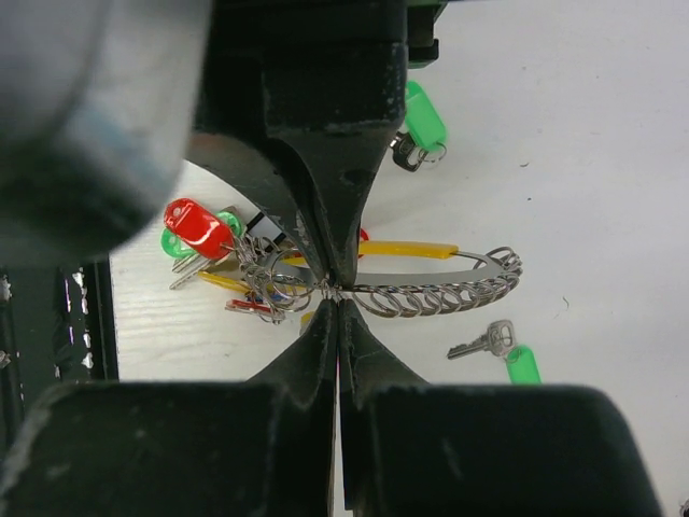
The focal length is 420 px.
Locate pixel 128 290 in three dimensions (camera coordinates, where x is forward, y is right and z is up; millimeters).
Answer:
(249, -129, -18)

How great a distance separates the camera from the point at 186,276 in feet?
0.834

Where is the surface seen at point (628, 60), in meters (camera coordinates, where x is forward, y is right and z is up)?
(0.296, 0.202, 0.142)

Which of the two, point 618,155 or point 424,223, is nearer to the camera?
point 424,223

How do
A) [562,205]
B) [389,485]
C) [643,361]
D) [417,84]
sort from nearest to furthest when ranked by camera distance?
[389,485], [417,84], [562,205], [643,361]

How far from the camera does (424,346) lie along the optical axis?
289 mm

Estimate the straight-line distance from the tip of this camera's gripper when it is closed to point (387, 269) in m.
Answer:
0.132

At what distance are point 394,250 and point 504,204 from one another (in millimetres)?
85

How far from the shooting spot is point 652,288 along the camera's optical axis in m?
0.319

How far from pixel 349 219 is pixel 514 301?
0.221 metres

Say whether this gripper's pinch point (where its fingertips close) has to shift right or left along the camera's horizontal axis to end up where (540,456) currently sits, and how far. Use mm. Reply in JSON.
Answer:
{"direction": "right", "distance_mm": 16}

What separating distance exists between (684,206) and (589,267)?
0.092 metres

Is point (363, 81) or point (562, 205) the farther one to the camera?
point (562, 205)

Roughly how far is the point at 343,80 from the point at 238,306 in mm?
217

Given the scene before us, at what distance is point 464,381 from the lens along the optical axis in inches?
11.69

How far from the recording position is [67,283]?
0.791ft

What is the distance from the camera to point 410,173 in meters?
0.275

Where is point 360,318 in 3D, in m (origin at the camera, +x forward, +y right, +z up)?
(0.124, 0.005, -0.017)

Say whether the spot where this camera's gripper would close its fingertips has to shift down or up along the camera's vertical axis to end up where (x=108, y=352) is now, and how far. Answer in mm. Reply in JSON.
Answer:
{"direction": "down", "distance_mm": 39}

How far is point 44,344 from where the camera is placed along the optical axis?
0.792ft

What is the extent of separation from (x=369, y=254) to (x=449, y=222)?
59 mm

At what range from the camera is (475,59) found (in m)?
0.275

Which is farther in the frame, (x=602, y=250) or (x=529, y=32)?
(x=602, y=250)

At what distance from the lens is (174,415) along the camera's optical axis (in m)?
0.032

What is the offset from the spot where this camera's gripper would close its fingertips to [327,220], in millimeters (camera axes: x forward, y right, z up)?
(-32, -3, 28)

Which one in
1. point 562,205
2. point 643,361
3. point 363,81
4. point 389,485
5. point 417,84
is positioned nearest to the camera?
point 389,485

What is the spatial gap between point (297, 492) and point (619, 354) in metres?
0.349
